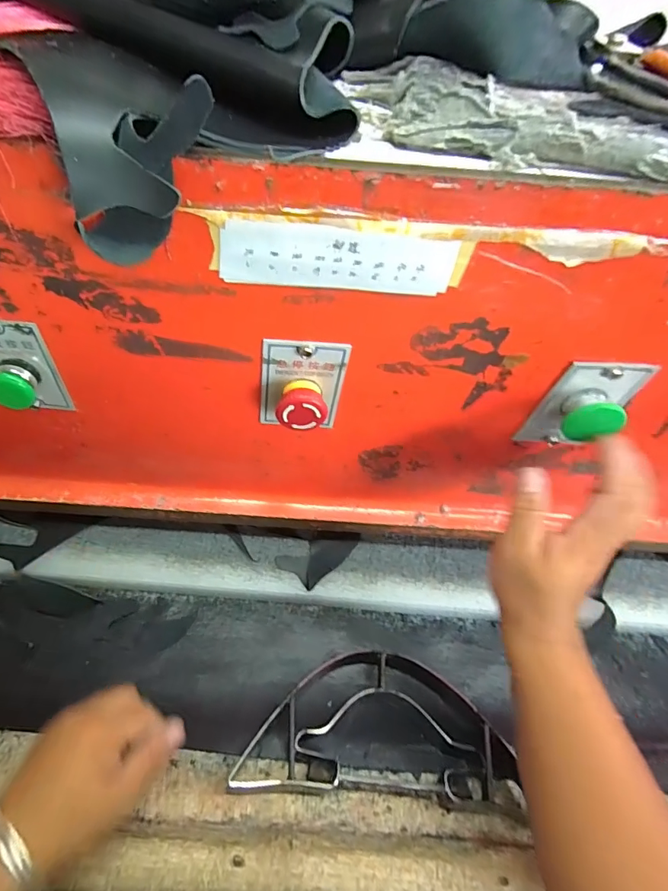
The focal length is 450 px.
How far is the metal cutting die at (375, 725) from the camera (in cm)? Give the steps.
Edge pixels: (227, 778), (526, 804)
True size: about 27.6 cm
Apparent size = sqrt((526 - 227)^2 + (804 - 778)^2) = 300 px
Distance = focal length * true size / apparent size = 450 * 27.6 / 300 = 41.4 cm
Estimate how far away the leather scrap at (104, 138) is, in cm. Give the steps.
Edge pixels: (114, 47), (114, 264)
True size: about 10.7 cm
Apparent size = 264 - 47 = 217 px
Distance = focal length * true size / apparent size = 450 * 10.7 / 217 = 22.2 cm
